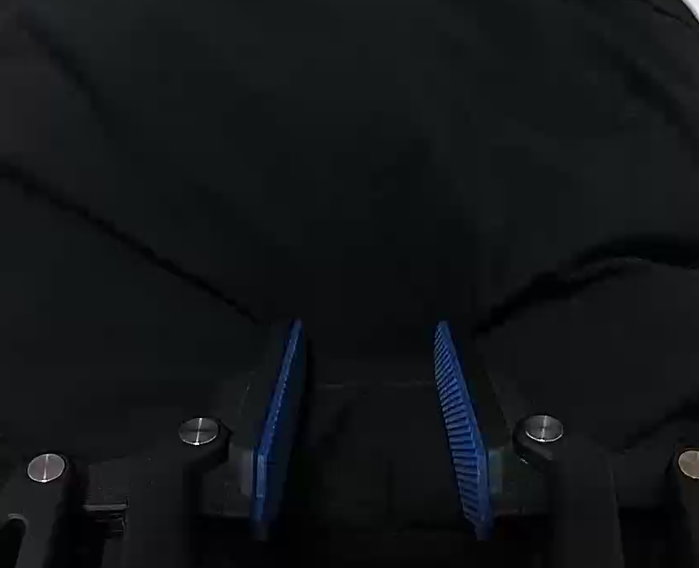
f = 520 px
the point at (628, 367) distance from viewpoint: 108 mm
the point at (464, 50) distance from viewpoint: 144 mm
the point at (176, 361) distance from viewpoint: 121 mm
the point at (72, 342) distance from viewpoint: 123 mm
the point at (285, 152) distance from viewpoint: 133 mm
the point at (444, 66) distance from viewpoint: 141 mm
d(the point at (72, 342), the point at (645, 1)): 217 mm
